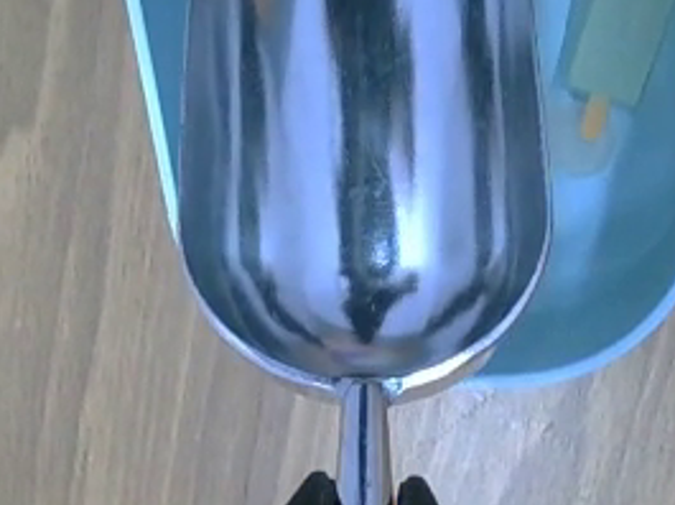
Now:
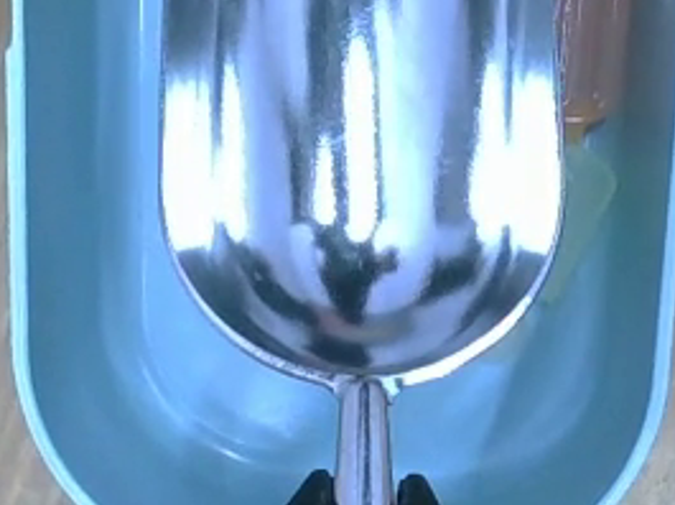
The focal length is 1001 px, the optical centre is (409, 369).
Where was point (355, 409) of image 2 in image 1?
moved
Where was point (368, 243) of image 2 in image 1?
moved
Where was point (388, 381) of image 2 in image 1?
moved
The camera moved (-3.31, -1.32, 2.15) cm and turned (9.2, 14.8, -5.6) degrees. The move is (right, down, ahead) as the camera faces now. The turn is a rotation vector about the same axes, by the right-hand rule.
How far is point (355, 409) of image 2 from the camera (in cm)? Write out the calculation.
Match in image 1: it moved, so can't triangulate
Depth by eye ~ 13.5 cm
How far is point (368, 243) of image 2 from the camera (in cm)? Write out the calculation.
Match in image 1: it moved, so can't triangulate
Depth by eye ~ 13.3 cm
